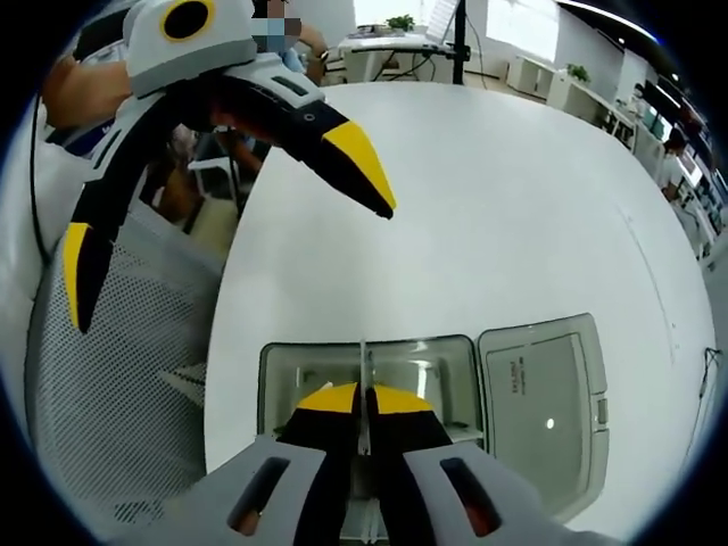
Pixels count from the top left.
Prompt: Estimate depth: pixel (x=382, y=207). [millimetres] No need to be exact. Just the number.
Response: 104

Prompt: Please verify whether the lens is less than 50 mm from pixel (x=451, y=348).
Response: no

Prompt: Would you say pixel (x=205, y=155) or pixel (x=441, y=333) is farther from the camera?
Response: pixel (x=205, y=155)

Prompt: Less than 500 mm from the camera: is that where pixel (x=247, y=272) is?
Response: yes

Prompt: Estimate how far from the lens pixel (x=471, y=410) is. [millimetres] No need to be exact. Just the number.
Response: 108

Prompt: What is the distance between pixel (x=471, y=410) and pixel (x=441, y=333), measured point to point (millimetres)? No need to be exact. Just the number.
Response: 64

